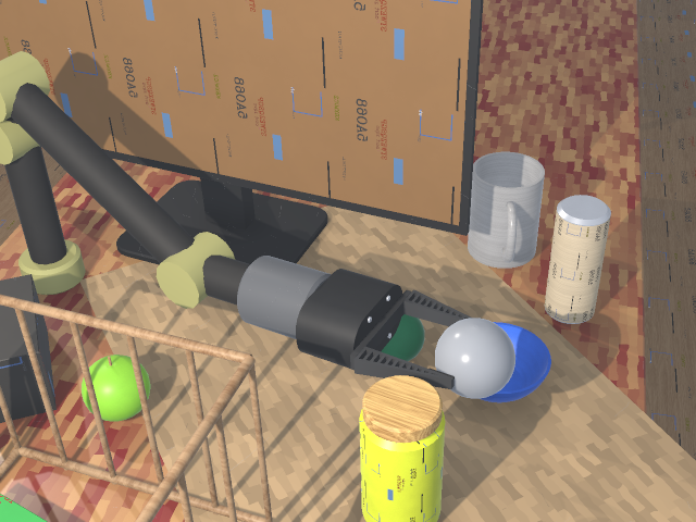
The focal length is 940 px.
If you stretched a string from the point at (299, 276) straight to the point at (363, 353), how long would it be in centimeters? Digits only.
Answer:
9.8
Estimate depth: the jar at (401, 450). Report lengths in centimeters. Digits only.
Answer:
71.8
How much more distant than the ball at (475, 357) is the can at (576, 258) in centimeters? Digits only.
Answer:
19.5
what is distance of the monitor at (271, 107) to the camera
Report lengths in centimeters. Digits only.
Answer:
100.9
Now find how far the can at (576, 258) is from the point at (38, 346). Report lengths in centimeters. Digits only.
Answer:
52.9
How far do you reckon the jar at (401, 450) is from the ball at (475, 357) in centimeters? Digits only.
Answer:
9.7
